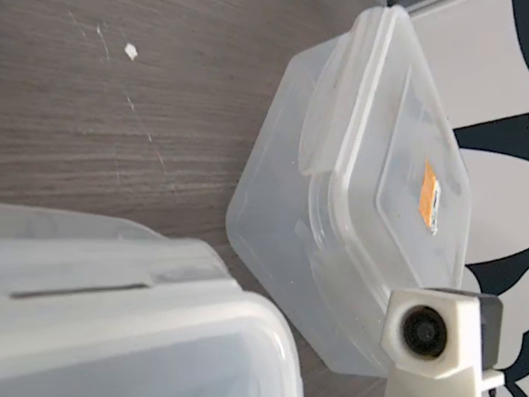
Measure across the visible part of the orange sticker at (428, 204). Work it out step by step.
Physical span ≈ 3.8 cm
Edge pixels: (427, 227), (432, 167)
Span in pixels = √((432 - 427)² + (227 - 167)²) = 60 px
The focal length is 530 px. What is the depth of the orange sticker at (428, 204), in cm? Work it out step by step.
Depth = focal length · physical span / span in pixels = 530 · 3.8 / 60 = 33.6 cm
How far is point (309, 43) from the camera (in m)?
0.401
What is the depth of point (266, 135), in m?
0.318
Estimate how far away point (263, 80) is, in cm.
34.7
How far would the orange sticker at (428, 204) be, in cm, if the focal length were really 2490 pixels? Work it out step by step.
Depth = focal length · physical span / span in pixels = 2490 · 3.8 / 60 = 157.7 cm
